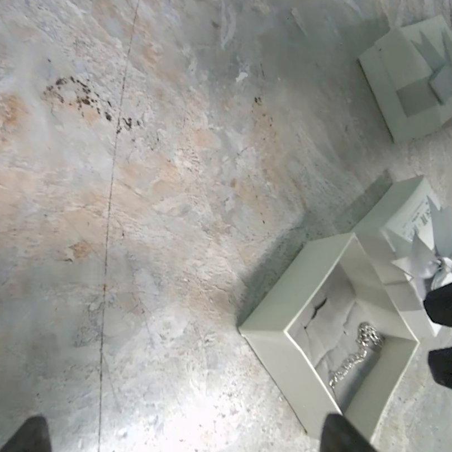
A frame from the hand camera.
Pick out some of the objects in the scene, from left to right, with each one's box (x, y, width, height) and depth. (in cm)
1. white gift box: [240, 234, 178, 205]; 21.1 cm
2. silver chain: [329, 322, 54, 68]; 23.7 cm
3. white gift box: [354, 176, 87, 163]; 22.9 cm

